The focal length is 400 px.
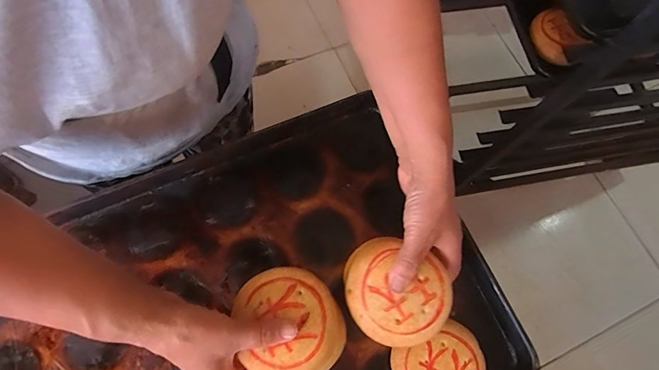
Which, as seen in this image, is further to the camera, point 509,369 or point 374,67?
point 509,369

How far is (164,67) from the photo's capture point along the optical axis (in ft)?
0.891

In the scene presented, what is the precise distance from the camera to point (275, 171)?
0.521 m

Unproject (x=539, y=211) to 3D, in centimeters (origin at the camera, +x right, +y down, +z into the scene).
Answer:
(67.7, 8.6, 129.7)

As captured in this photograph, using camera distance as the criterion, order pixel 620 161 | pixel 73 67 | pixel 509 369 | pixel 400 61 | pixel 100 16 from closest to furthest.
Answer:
pixel 100 16 < pixel 73 67 < pixel 400 61 < pixel 509 369 < pixel 620 161

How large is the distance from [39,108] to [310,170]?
1.030 feet

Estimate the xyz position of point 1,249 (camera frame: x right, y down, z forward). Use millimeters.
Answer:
(-228, 45, 277)

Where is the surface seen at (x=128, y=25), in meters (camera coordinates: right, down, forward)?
(-0.116, -0.092, 0.231)

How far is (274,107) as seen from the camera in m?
1.405

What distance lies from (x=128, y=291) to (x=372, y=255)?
0.216 m

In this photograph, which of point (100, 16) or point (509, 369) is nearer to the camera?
point (100, 16)

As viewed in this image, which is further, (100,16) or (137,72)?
(137,72)

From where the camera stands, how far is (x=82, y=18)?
0.704 ft

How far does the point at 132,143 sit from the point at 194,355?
225 mm

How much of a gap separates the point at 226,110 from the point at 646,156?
1297 millimetres

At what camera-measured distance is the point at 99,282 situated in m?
0.310

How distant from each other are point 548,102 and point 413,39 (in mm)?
418

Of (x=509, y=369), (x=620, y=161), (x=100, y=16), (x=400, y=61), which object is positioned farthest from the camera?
(x=620, y=161)

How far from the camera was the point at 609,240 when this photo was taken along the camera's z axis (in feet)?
4.186

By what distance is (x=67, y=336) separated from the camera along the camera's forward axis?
445mm

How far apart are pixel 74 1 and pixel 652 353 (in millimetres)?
1607

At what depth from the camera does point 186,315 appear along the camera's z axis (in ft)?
1.084

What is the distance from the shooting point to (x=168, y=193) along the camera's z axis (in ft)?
1.653
